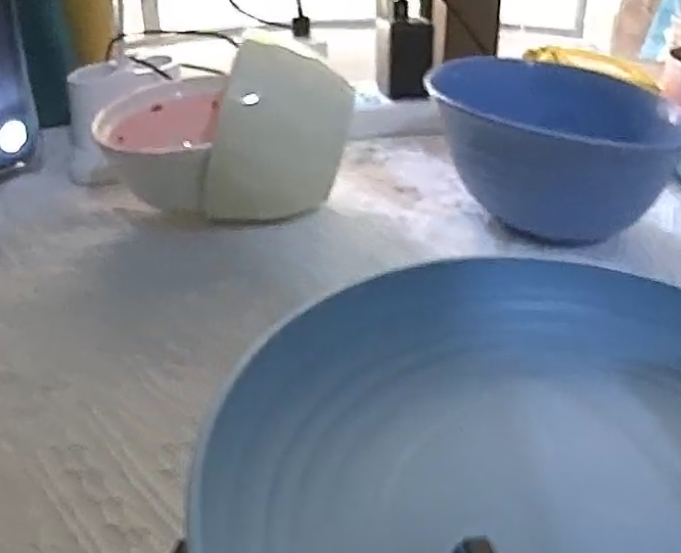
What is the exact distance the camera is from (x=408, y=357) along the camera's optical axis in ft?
0.563

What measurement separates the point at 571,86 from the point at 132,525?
0.381m

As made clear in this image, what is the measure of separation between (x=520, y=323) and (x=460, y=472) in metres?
0.059

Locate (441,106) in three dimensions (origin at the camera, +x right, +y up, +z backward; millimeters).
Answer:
(54, 93, -330)

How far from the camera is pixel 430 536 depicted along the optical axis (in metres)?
0.130

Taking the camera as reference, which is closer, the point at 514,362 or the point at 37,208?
the point at 514,362

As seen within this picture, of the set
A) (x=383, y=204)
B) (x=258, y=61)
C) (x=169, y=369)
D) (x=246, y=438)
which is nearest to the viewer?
(x=246, y=438)

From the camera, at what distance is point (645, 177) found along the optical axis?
29.8cm

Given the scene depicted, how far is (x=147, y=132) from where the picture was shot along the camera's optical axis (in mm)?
389

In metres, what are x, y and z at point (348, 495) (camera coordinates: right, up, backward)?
(0.002, -0.048, -0.134)

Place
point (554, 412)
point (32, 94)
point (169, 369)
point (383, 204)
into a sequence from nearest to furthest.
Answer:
point (554, 412) → point (169, 369) → point (383, 204) → point (32, 94)

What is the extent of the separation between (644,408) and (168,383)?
18.7 centimetres

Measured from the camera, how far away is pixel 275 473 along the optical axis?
5.06 inches

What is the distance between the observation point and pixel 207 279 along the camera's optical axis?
0.322 meters

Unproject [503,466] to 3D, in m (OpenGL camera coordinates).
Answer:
(0.042, -0.047, -0.149)

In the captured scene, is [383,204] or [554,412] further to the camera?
[383,204]

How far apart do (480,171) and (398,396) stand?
0.204 meters

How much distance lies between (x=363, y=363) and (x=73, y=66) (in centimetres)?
44.7

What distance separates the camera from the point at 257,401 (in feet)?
0.450

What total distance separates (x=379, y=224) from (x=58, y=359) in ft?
0.647

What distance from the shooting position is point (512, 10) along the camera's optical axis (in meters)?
2.124

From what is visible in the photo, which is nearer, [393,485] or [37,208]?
[393,485]

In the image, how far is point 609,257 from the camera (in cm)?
34.8
